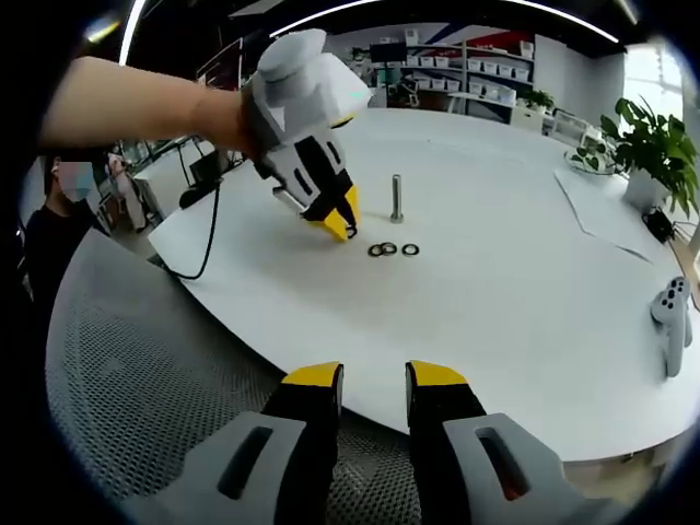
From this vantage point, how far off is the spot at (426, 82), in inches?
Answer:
140.4in
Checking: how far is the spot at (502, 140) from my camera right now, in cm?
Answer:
56.1cm
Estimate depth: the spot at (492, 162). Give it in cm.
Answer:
41.7cm
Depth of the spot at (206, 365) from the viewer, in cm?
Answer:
16.6cm
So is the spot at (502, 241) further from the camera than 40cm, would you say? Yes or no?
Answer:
No
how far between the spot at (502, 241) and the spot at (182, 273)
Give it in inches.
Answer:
17.0in
